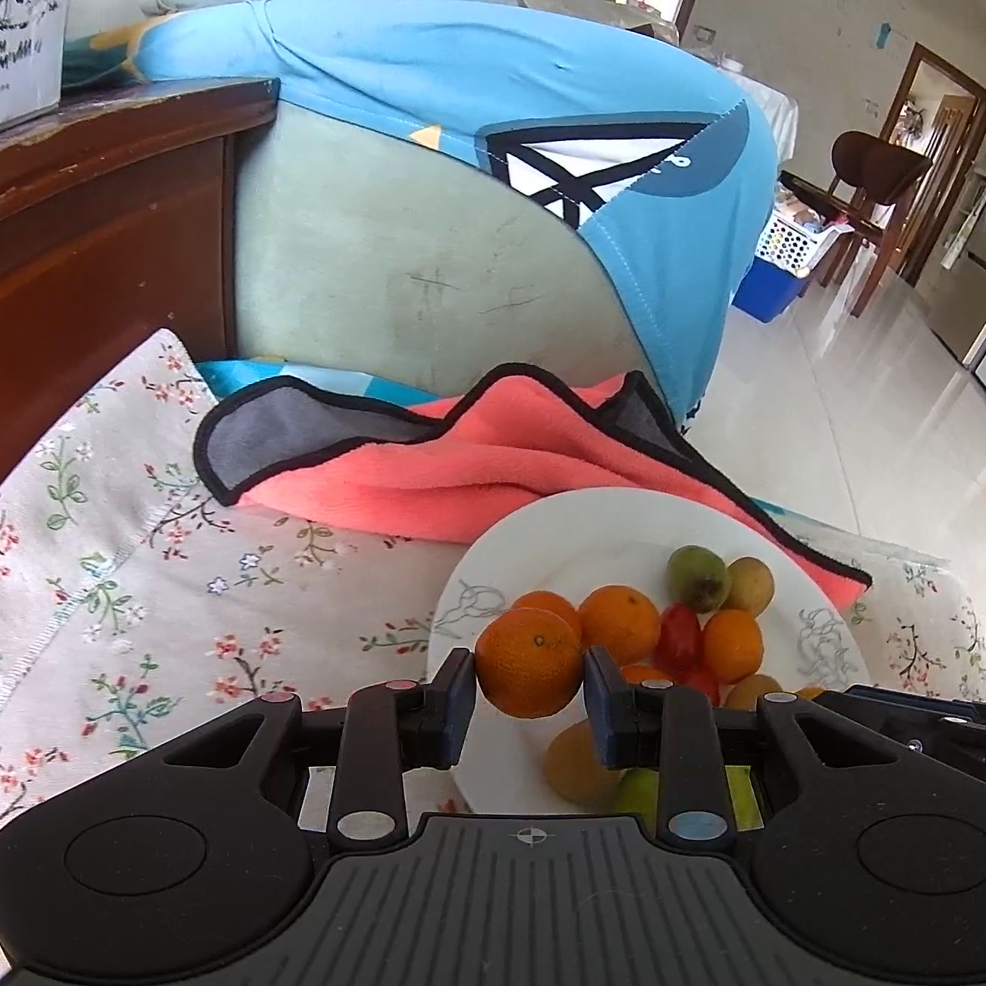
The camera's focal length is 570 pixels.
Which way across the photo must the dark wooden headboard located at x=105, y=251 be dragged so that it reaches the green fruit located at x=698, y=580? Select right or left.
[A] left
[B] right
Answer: [B]
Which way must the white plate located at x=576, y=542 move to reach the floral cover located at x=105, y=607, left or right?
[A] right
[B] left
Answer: [B]
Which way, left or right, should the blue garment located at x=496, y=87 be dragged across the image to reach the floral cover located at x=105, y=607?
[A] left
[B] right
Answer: [A]
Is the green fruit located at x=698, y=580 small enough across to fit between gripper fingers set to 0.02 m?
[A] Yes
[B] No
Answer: [B]
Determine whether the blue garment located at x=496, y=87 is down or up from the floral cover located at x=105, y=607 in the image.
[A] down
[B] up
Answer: [B]
